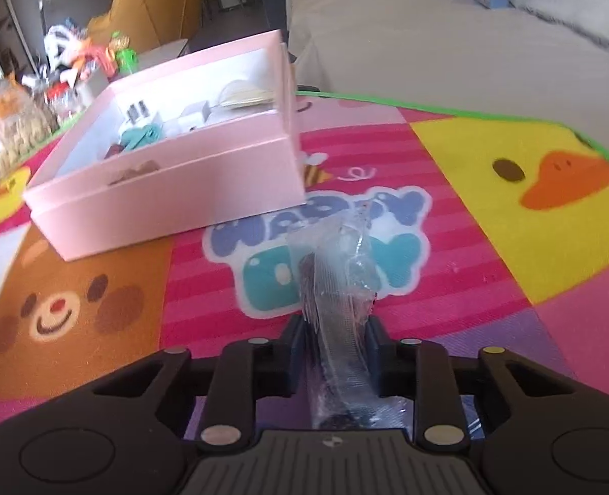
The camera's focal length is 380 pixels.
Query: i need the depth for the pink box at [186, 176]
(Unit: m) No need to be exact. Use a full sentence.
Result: Looking through the camera, the pink box at [186, 176] is about 0.22 meters away.
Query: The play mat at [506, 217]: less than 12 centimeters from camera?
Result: no
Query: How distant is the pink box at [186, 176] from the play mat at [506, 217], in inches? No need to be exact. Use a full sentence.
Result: The pink box at [186, 176] lies at a distance from the play mat at [506, 217] of about 8 inches.
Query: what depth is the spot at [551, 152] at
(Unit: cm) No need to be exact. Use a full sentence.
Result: In this image, the depth of the spot at [551, 152] is roughly 24 centimeters.
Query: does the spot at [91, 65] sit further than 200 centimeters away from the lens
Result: no
